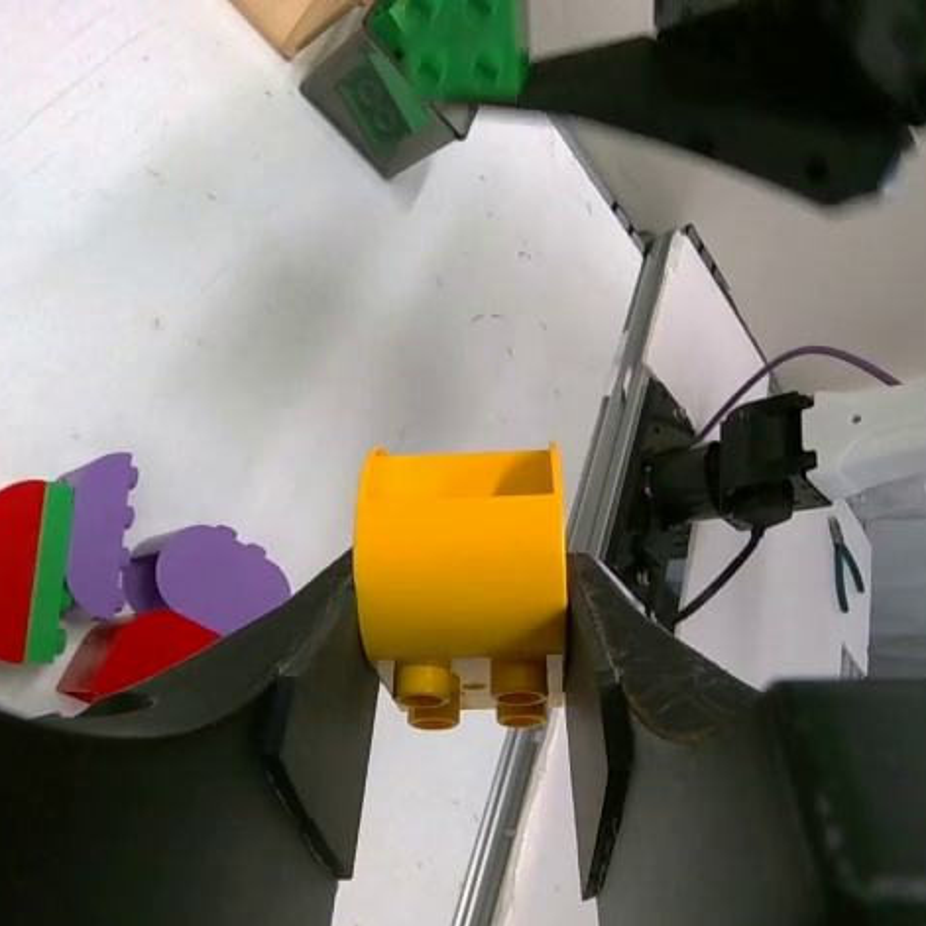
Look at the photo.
If a person described the yellow block at <461, 549> as being to the left of the green lego brick at <46, 637> here, did they make an error? yes
Suppose we store range-from-camera for the green lego brick at <46, 637> and the yellow block at <461, 549>. Which gets the maximum of the two ranges, the green lego brick at <46, 637> or the yellow block at <461, 549>? the green lego brick
If a caption for this image read 'the yellow block at <461, 549> is on the right, the green lego brick at <46, 637> is on the left', would the caption contain an error? no
To focus on the yellow block at <461, 549> instead of the green lego brick at <46, 637>, should a photographer set the lens farther or nearer? nearer
